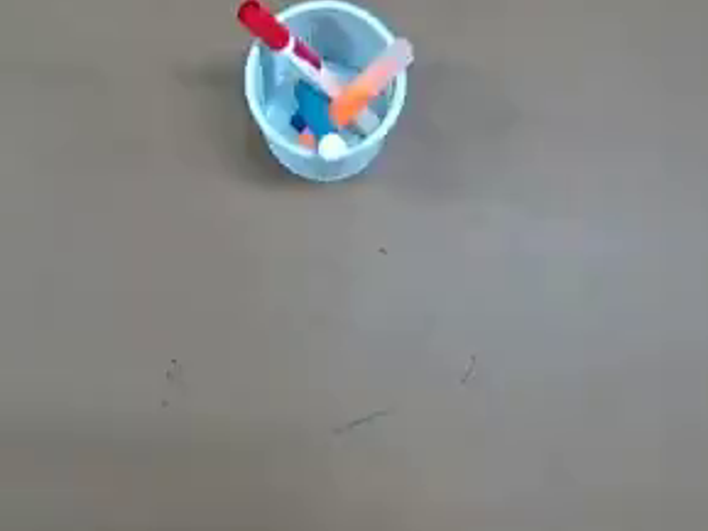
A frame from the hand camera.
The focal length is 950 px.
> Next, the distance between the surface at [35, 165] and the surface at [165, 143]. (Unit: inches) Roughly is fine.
3in.
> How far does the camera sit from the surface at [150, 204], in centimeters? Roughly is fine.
64cm.
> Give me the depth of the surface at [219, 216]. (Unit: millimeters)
636mm.
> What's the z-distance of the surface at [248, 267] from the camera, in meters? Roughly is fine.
0.63m.
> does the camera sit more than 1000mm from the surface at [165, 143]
No.
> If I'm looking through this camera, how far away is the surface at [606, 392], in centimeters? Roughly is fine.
63cm.
